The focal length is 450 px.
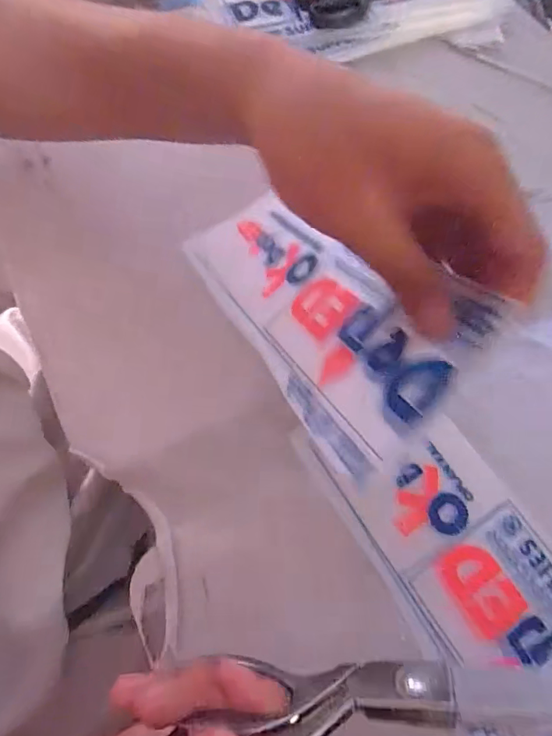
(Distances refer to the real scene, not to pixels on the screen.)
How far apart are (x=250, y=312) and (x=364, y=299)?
0.088m

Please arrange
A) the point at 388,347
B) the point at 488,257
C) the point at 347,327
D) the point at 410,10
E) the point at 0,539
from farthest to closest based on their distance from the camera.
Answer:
1. the point at 410,10
2. the point at 0,539
3. the point at 347,327
4. the point at 388,347
5. the point at 488,257

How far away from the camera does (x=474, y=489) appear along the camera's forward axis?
0.290 meters

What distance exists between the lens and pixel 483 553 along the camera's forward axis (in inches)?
10.80

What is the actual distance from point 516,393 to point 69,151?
39.3 cm

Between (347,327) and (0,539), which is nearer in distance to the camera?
(347,327)

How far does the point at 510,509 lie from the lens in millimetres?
284

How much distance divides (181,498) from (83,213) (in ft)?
0.812

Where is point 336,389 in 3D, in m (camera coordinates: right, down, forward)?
(0.031, 0.011, 0.231)

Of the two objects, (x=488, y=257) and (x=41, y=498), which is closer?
(x=488, y=257)

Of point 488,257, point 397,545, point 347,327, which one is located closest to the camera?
point 488,257

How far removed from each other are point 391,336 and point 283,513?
131 millimetres

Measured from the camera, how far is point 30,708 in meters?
0.308

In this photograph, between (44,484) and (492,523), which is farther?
(44,484)

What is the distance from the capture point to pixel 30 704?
1.012 ft

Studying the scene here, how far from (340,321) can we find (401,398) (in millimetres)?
66

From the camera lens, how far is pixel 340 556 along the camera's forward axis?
26.7 centimetres

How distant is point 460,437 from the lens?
297 millimetres

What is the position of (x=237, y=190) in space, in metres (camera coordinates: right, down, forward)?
(-0.030, -0.138, 0.349)

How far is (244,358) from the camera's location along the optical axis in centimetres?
30.9

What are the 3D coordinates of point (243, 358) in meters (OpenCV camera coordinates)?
(-0.023, -0.007, 0.309)

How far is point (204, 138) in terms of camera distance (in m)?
0.243

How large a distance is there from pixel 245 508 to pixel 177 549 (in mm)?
47
